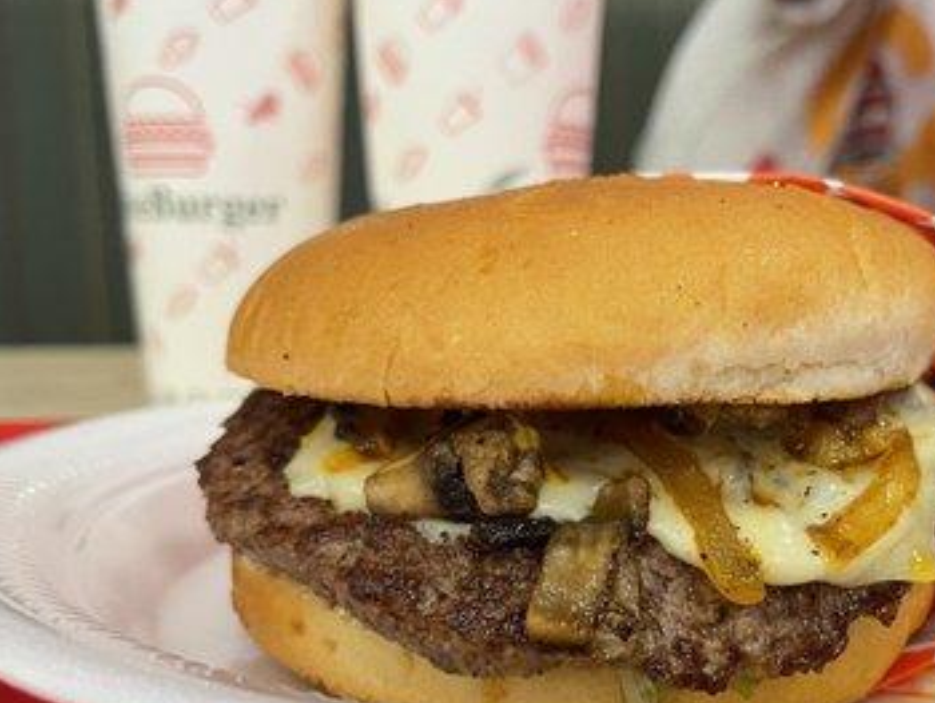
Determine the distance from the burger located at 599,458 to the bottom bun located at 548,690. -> 37 mm.
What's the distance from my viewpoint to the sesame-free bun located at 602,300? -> 297 mm.
